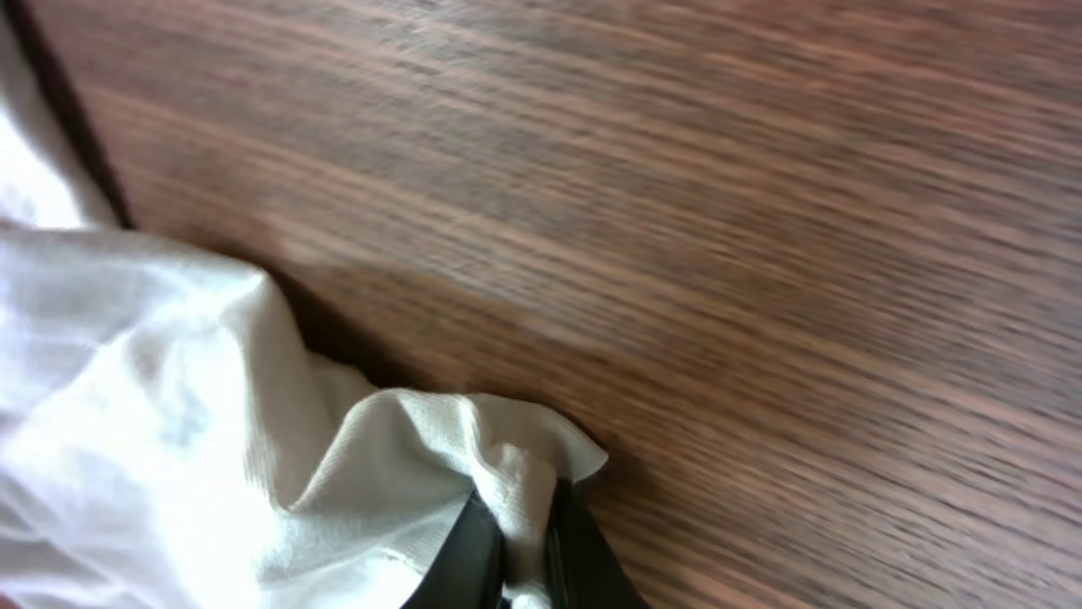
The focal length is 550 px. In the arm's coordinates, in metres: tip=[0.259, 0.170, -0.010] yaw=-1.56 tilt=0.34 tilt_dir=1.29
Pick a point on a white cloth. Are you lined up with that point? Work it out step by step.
White cloth: at (227, 481)
Going straight down, the gripper lands at: (534, 503)
Offset right in the picture ≈ -0.051 m
Offset up in the picture ≈ 0.004 m
Picture right, in the arm's axes = (cos(yaw), sin(yaw)) = (cos(-1.56), sin(-1.56)) = (0.011, -1.000)
Picture up, in the arm's axes = (-sin(yaw), cos(yaw)) = (1.000, 0.011)
Move = offset right × picture right + offset up × picture up = -0.051 × (0.011, -1.000) + 0.004 × (1.000, 0.011) = (0.003, 0.051) m
Goal = tip + move = (0.259, 0.170) + (0.003, 0.051) = (0.262, 0.221) m
Length of the move = √(0.003² + 0.051²) = 0.051 m
Lined up (within 0.02 m)? 0.051 ≥ 0.02, so no
